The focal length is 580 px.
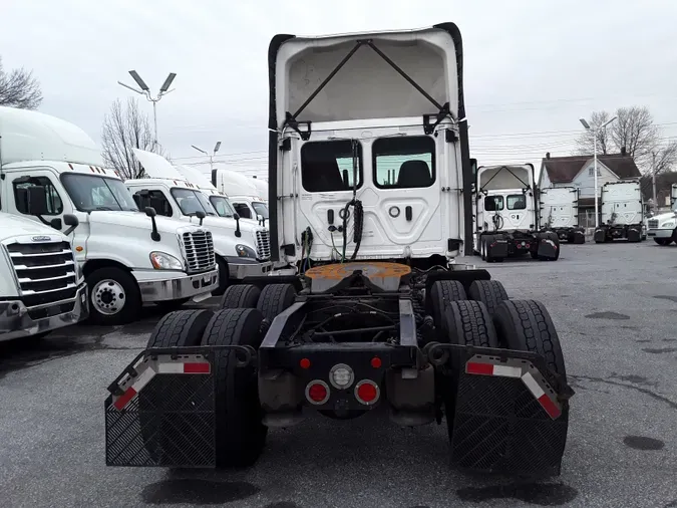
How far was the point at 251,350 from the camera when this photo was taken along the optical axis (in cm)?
347

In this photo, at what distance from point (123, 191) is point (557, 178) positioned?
62.6 meters

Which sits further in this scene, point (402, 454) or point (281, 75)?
point (281, 75)

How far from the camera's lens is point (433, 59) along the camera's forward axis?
21.6 ft

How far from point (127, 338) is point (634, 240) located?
93.2 feet

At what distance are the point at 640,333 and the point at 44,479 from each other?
7.24 m

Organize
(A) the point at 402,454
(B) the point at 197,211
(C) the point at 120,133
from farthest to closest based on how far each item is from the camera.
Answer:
(C) the point at 120,133, (B) the point at 197,211, (A) the point at 402,454

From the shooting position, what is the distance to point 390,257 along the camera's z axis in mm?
6660

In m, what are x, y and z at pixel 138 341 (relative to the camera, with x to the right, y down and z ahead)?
(-2.82, 1.24, 8.21)

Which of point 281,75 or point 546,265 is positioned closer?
point 281,75

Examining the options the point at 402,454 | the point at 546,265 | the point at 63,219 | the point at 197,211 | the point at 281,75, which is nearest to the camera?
the point at 402,454

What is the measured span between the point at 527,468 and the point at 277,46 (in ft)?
16.3

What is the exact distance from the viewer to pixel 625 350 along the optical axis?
6.93 m

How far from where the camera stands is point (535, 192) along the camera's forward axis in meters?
20.9

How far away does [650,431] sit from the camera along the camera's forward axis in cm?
438

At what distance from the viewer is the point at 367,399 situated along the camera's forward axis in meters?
3.38

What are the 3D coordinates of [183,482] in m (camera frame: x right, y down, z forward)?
(-1.00, 1.47, 3.73)

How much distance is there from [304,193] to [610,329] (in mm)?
4790

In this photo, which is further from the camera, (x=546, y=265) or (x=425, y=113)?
(x=546, y=265)

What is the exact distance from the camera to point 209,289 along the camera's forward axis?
10297 mm

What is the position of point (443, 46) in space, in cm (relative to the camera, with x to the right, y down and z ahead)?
(114, -224, 629)

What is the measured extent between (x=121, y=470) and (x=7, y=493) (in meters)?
0.68

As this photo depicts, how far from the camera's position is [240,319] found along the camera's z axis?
12.8ft
